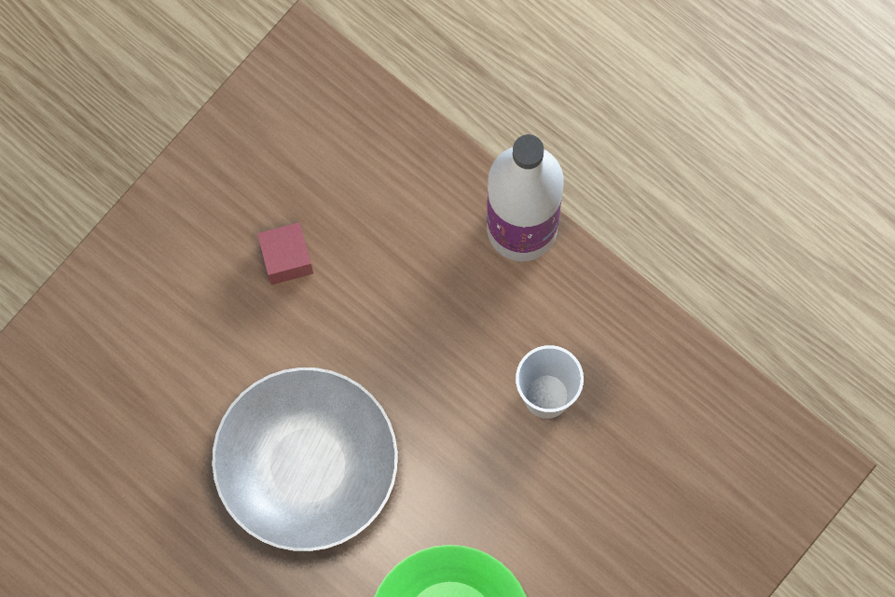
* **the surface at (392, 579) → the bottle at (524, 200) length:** 0.43 m
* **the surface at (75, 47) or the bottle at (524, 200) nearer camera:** the bottle at (524, 200)
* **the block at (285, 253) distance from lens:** 2.68 m
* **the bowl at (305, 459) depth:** 2.67 m
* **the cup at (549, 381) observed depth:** 2.69 m
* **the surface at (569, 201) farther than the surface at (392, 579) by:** 0.85 m
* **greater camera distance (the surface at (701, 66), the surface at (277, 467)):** the surface at (701, 66)
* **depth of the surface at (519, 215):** 2.54 m
